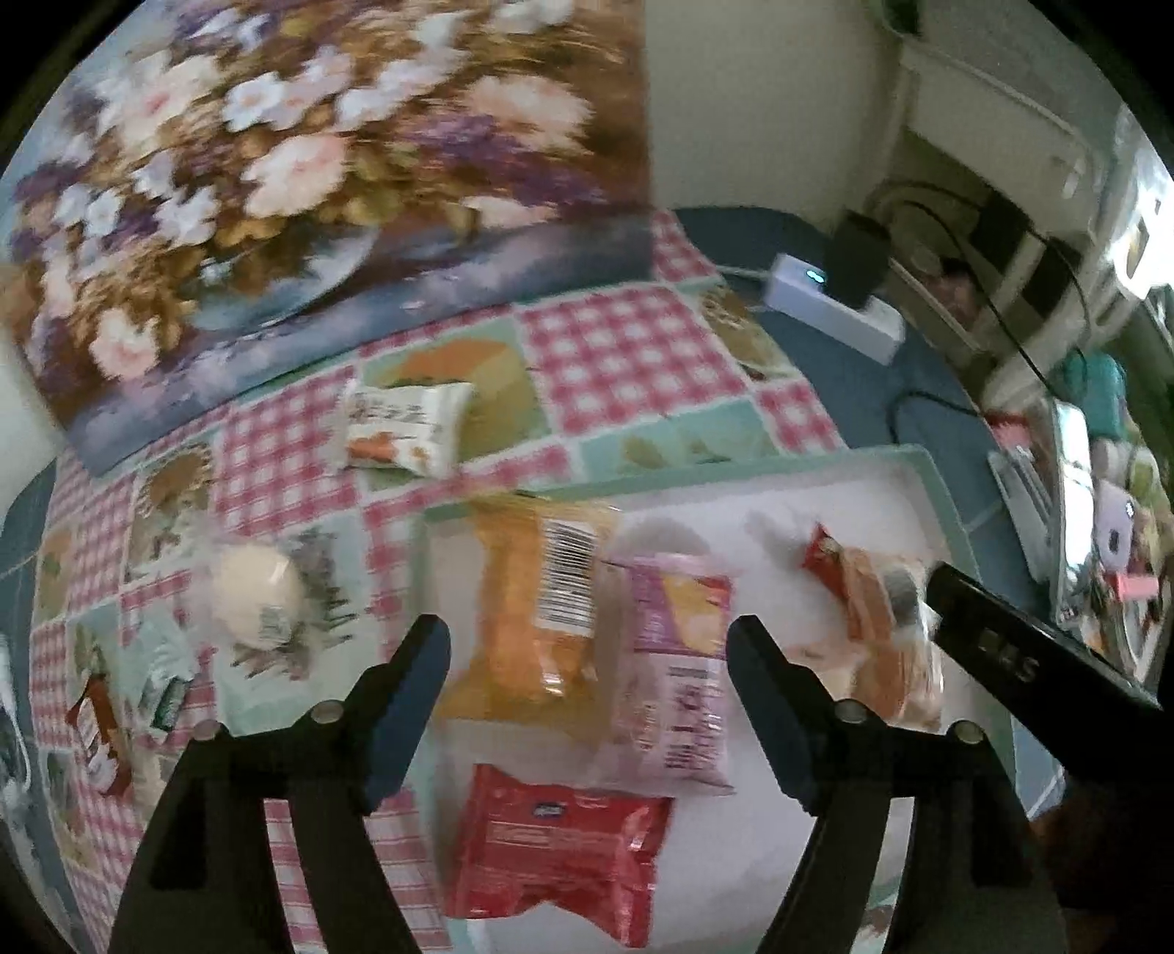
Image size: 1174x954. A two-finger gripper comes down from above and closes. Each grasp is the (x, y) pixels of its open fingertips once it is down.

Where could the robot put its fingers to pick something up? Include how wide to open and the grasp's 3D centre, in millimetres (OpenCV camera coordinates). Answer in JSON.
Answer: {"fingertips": [[388, 498], [421, 382]], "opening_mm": 84, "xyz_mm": [-107, -40, 250]}

